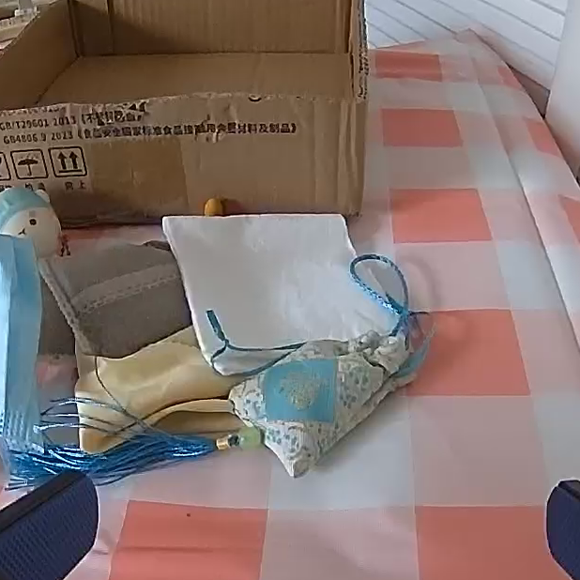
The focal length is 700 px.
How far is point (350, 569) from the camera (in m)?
0.239
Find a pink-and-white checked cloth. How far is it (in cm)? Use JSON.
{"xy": [407, 551], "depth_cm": 24.4}
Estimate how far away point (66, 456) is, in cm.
26.4
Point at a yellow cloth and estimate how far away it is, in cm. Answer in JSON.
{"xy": [168, 386], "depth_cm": 28.0}
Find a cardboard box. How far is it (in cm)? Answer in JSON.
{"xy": [137, 106], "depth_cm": 34.1}
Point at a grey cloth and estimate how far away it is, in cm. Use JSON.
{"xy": [121, 297], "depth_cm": 30.7}
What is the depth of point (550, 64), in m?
0.563
